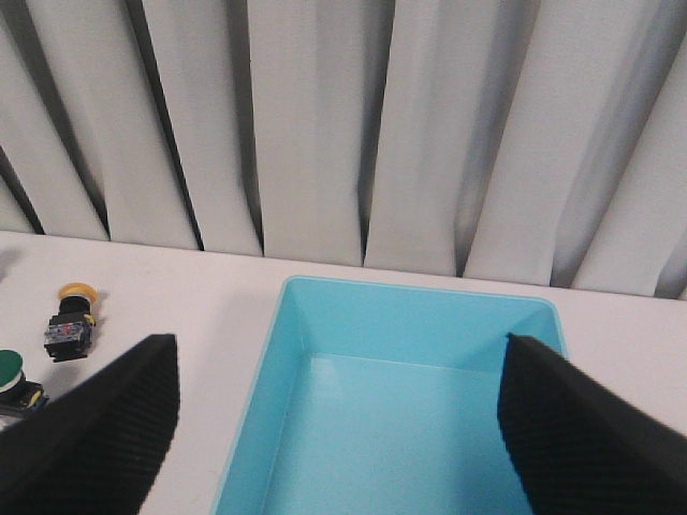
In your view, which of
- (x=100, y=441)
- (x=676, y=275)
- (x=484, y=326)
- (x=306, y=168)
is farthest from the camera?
(x=676, y=275)

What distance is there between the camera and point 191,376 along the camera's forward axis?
0.535 m

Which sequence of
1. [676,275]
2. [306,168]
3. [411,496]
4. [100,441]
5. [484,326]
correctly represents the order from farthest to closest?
1. [676,275]
2. [306,168]
3. [484,326]
4. [411,496]
5. [100,441]

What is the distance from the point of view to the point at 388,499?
44.0 centimetres

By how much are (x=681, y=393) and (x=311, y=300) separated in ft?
1.230

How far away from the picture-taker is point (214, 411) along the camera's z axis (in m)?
0.504

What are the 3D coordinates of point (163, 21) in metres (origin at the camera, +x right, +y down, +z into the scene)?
(-0.151, -0.191, 0.457)

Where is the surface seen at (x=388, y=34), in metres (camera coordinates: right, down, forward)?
(0.044, -0.191, 0.482)

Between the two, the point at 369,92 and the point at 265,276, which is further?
the point at 265,276

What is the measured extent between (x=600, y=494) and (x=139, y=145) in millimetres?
569

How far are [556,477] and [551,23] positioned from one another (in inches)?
16.36

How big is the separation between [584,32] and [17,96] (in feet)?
1.753

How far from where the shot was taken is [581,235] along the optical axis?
1.956ft

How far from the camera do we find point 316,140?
51.9 centimetres

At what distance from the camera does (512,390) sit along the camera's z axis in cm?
10.9

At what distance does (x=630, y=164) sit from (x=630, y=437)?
1.667ft

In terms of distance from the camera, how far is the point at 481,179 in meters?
0.571

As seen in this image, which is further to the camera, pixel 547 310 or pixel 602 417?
pixel 547 310

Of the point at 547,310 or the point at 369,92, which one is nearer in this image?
the point at 547,310

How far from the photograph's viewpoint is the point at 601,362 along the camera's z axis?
1.798 feet

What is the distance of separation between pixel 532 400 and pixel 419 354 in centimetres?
44.1

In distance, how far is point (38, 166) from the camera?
60.7 cm

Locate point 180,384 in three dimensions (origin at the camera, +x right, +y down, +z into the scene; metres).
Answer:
(-0.158, 0.139, 0.527)
